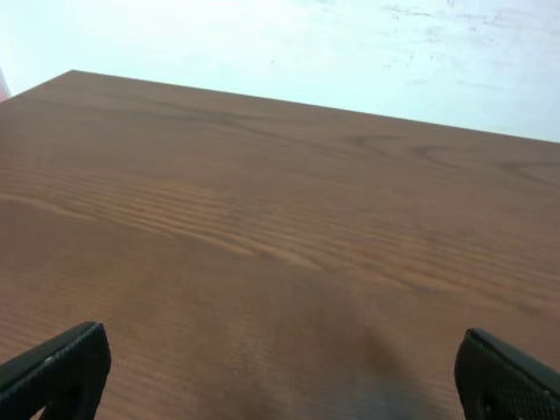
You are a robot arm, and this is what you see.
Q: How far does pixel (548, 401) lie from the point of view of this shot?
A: approximately 0.064 m
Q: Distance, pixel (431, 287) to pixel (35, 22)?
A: approximately 0.780 m
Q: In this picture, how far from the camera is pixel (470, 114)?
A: approximately 0.584 m
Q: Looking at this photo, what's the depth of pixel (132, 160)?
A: approximately 0.452 m
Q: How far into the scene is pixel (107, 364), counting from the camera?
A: approximately 0.098 m
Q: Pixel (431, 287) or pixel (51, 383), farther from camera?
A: pixel (431, 287)
